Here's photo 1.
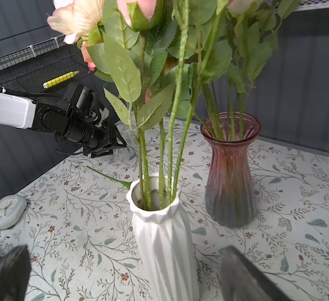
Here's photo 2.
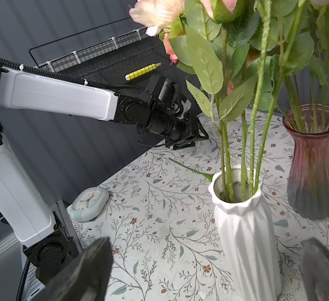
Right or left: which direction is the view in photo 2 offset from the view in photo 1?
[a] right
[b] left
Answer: b
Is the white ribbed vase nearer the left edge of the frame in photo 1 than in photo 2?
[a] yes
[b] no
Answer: a
